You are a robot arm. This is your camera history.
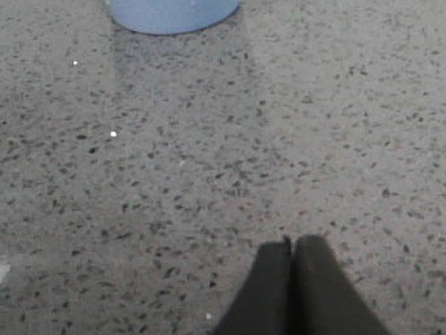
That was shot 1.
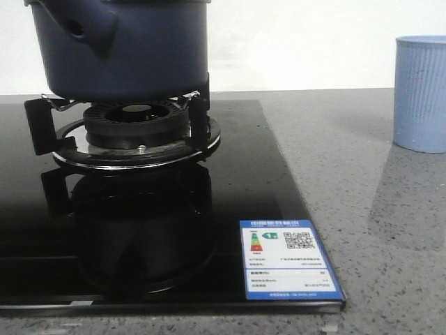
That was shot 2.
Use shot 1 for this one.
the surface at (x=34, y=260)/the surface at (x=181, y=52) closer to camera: the surface at (x=34, y=260)
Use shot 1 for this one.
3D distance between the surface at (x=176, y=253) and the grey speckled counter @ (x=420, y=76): 4.3 inches
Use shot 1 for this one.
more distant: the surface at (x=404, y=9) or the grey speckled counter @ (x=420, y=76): the surface at (x=404, y=9)
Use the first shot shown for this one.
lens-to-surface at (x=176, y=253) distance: 6.7 inches
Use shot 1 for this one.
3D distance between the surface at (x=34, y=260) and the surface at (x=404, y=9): 6.8 inches
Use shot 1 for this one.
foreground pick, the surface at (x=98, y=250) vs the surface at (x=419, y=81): the surface at (x=98, y=250)
